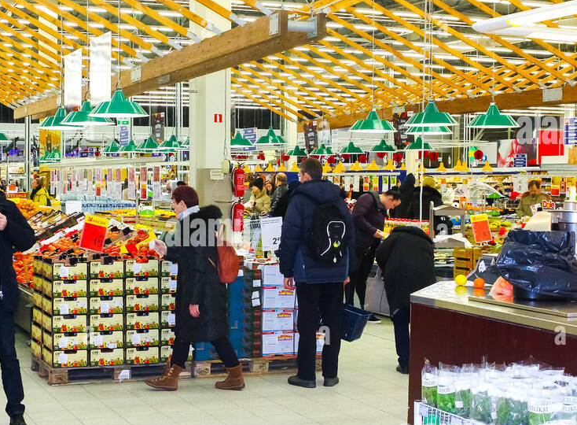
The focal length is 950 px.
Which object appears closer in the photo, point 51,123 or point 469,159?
point 51,123

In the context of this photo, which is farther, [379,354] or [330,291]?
[379,354]

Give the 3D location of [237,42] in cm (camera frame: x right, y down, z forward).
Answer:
(-58, -188, 1066)

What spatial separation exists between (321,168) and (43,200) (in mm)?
9421

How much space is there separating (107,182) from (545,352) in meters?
11.1

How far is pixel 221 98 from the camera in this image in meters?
12.2

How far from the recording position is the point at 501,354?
4.62 meters

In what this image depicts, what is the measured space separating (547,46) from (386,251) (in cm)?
1527

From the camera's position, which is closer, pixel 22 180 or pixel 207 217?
pixel 207 217

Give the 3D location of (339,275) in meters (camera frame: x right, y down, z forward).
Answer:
(0.39, 0.48, 7.31)

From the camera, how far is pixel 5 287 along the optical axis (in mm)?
5664

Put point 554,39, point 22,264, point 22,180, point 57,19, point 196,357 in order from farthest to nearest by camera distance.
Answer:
point 22,180
point 57,19
point 22,264
point 196,357
point 554,39

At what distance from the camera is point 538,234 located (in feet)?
14.7

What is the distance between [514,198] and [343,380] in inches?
460

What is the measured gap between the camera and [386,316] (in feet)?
37.2

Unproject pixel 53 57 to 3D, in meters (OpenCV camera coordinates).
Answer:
(-5.09, -3.35, 20.40)

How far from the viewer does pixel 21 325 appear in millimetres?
9520

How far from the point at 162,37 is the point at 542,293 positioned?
40.4ft

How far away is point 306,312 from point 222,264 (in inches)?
29.5

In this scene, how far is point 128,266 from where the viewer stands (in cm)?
747

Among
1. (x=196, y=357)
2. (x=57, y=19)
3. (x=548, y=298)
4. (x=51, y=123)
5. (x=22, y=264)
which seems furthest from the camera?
(x=57, y=19)

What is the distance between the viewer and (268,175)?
2025 centimetres

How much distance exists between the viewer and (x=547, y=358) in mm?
4285
